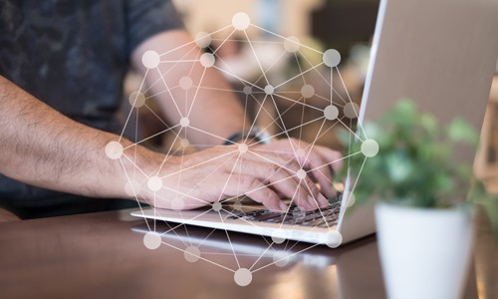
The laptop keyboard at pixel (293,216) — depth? 0.985 meters
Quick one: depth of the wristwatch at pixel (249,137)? 1.298 meters
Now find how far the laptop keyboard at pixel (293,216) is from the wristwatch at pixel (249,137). 0.327 meters
